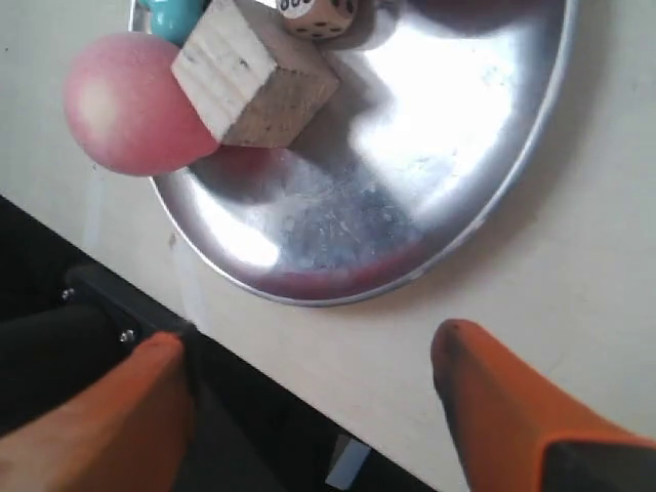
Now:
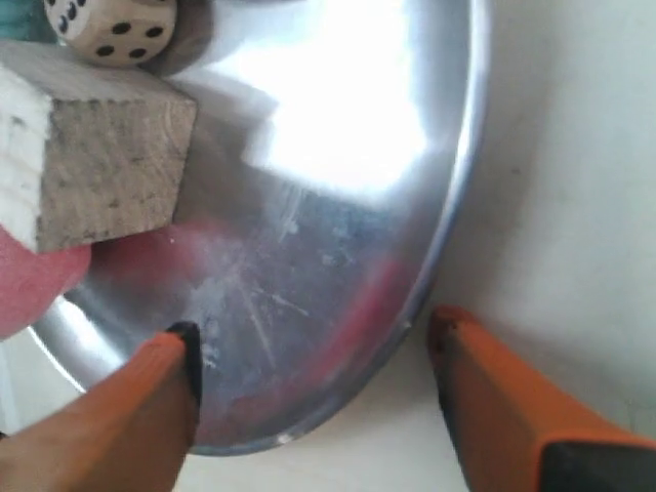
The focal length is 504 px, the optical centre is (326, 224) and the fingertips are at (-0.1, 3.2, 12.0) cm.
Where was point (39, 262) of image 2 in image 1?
[196, 142]
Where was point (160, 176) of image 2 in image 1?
[298, 119]
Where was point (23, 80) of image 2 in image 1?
[261, 44]
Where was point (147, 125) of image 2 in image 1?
[309, 90]
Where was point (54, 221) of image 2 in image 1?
[237, 129]
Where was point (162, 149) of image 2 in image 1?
[308, 104]
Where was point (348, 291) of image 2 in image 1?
[391, 240]
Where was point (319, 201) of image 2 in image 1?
[394, 181]
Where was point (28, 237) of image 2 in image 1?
[218, 132]
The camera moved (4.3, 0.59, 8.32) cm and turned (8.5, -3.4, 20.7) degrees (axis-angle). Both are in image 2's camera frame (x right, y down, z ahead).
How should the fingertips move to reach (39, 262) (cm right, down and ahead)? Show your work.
In image 1: (196, 142)
Lens distortion: small
With the camera's turn undone = (196, 142) rotated by (-8.5, 3.4, -20.7) degrees = (221, 261)
Disparity in x = 221 − 39 = 182 px
Pixels from centre = 221 − 326 = -105 px
Depth = (focal length × move right − pixels from centre × move ahead) ÷ disparity = (504 × 4.3 − (-105) × 8.32) ÷ 182 = (2167.2 − (-873.6)) ÷ 182 = 3040.8 ÷ 182 = 16.7 cm
Right of the camera = (x − centre x) × depth ÷ focal length = (39 − 326) × 16.7 ÷ 504 = -9.5 cm
Down from the camera = (y − centre y) × depth ÷ focal length = (262 − 224) × 16.7 ÷ 504 = 1.3 cm
Offset = (right, down, depth) − fingertips = (-9.5, 1.3, 16.7) − (-0.1, 3.2, 12.0) = (-9.4, -1.9, 4.7) cm
If I closed now, would that point be between the fingertips? no
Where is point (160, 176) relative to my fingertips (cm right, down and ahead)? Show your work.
In image 1: (298, 119)
Lens distortion: small
With the camera's turn undone = (298, 119) rotated by (-8.5, 3.4, -20.7) degrees = (306, 205)
Disparity in x = 306 − 160 = 146 px
Pixels from centre = 306 − 326 = -20 px
Depth = (focal length × move right − pixels from centre × move ahead) ÷ disparity = (504 × 4.3 − (-20) × 8.32) ÷ 146 = (2167.2 − (-166.4)) ÷ 146 = 2333.6 ÷ 146 = 16.0 cm
Right of the camera = (x − centre x) × depth ÷ focal length = (160 − 326) × 16.0 ÷ 504 = -5.3 cm
Down from the camera = (y − centre y) × depth ÷ focal length = (176 − 224) × 16.0 ÷ 504 = -1.5 cm
Offset = (right, down, depth) − fingertips = (-5.3, -1.5, 16.0) − (-0.1, 3.2, 12.0) = (-5.2, -4.7, 4.0) cm
If I closed now, would that point be between the fingertips? no
